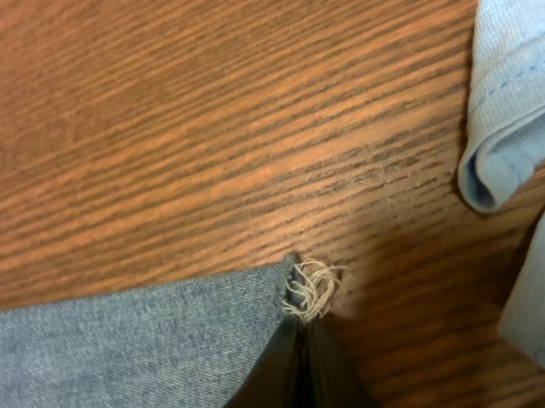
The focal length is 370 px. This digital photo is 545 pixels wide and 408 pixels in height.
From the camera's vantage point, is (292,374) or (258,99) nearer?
(292,374)

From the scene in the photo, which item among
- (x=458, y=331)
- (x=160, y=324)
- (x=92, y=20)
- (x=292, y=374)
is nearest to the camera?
(x=292, y=374)

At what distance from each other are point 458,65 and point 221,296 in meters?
0.09

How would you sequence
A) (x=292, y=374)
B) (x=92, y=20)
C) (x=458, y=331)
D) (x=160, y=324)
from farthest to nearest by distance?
(x=92, y=20) > (x=160, y=324) > (x=458, y=331) > (x=292, y=374)

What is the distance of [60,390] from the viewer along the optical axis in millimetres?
121

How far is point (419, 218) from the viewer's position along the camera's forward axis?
95 millimetres

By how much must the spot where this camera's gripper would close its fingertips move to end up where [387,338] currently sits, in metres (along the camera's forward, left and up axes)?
(-0.001, -0.022, -0.001)

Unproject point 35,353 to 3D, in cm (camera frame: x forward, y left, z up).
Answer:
(12.6, 7.6, -4.9)

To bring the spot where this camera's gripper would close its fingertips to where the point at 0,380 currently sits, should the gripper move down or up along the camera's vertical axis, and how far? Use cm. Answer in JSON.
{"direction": "down", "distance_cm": 2.3}

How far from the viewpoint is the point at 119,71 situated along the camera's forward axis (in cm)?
13.1

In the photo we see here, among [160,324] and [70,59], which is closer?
[160,324]

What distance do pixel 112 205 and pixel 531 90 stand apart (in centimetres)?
12.0

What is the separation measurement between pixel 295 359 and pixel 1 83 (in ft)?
0.49

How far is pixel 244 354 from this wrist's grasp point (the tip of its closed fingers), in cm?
2.0

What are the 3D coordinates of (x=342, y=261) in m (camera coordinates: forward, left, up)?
(0.100, -0.019, -0.016)

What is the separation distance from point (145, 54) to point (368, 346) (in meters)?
0.12

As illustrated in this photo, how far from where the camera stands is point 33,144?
0.451 feet

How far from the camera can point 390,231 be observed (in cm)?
9.7

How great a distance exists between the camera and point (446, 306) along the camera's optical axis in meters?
0.09

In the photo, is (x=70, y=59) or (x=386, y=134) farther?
(x=70, y=59)

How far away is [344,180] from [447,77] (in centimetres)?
4.0

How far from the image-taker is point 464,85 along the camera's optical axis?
9.6cm

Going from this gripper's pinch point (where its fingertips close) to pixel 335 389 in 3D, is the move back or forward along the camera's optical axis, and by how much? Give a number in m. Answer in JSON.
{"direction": "back", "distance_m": 0.037}

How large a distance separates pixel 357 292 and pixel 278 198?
0.113ft

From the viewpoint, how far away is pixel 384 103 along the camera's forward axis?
102 millimetres

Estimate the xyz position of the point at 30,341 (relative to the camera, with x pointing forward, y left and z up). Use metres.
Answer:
(0.127, 0.079, -0.045)

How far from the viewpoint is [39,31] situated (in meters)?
0.14
